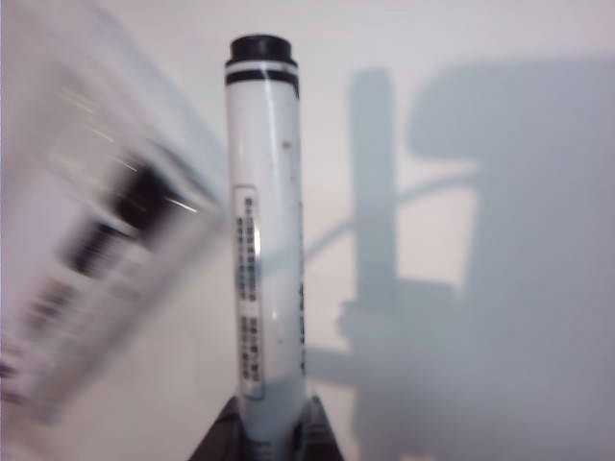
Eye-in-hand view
Estimate the true distance between point [227, 325] and point [541, 341].
A: 10.6 cm
B: 22.8 cm
Answer: A
Could you check if point [258, 235] is closer to the camera than 4.9 cm?
A: No
B: Yes
Answer: A
Compute the depth difference, point [313, 18] minus point [247, 201].
A: 11.0 cm
B: 2.8 cm
C: 5.5 cm
Answer: C
please estimate depth for point [227, 325]
A: 63.7 cm
B: 16.5 cm
C: 32.4 cm
Answer: B
As seen in the photo, which lies farther from the camera: point [519, 308] or point [170, 417]?
A: point [170, 417]
B: point [519, 308]
Answer: A
